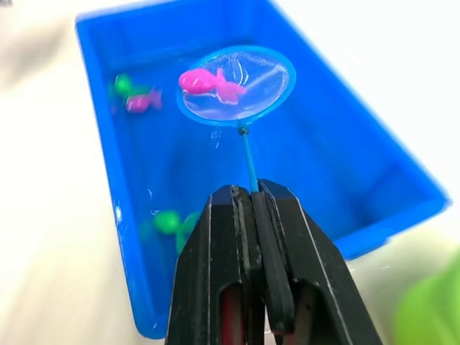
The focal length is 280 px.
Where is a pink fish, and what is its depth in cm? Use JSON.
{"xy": [198, 80], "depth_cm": 18.3}
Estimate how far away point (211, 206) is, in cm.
7.2
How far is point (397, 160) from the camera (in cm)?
18.0
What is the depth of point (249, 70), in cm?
18.8
